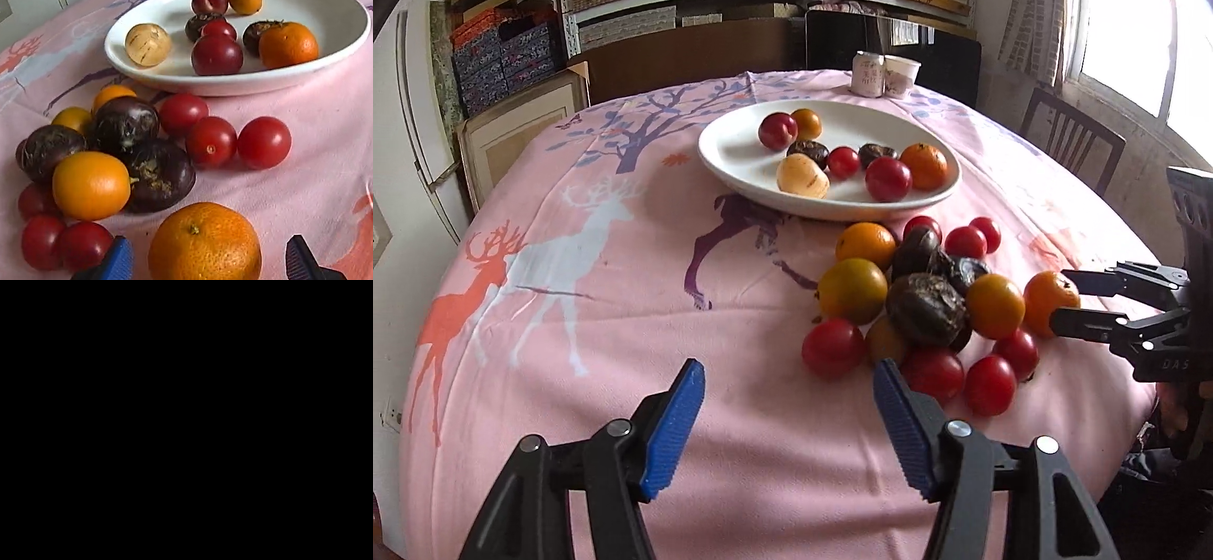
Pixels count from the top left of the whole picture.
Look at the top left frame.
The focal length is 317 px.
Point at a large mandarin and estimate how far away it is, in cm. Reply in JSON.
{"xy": [204, 255], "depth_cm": 11.0}
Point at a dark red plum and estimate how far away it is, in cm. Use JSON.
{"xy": [216, 55], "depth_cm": 21.7}
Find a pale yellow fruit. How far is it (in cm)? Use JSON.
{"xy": [148, 43], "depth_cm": 24.3}
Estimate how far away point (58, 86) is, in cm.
31.5
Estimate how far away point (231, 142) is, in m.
0.18
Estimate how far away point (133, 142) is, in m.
0.18
